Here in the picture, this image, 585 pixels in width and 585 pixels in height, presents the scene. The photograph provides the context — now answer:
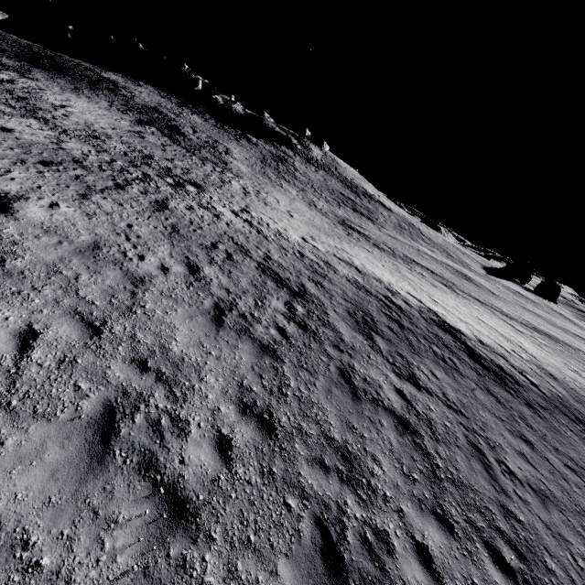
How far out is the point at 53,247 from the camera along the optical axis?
7698mm

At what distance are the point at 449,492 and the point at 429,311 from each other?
39.5 ft

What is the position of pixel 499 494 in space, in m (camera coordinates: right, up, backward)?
(5.08, -4.96, -7.21)

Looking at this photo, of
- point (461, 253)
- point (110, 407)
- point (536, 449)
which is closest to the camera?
point (110, 407)

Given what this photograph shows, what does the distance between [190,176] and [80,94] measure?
77.4ft

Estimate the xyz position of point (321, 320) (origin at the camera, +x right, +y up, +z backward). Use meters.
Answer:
(1.07, -1.02, -10.67)

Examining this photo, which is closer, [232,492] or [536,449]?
[232,492]

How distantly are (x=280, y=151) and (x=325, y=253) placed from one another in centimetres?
5113

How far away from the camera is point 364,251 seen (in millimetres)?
27106

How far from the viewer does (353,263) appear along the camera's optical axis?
2048 centimetres

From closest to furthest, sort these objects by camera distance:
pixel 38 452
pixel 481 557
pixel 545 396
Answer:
pixel 38 452, pixel 481 557, pixel 545 396

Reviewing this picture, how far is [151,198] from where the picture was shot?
561 inches

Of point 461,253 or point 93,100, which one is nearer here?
point 93,100

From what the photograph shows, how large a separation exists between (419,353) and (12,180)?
1586 centimetres

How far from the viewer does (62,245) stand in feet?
26.0

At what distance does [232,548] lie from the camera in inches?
165

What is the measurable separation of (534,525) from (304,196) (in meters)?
39.7

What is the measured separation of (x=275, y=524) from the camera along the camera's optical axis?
467 centimetres

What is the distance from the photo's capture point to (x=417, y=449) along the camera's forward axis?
23.9ft

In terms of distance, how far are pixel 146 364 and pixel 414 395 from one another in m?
7.68

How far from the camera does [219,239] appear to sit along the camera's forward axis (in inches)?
520

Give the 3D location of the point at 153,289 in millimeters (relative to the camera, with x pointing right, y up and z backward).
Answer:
(-3799, 84, -8004)

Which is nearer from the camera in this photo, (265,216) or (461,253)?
(265,216)
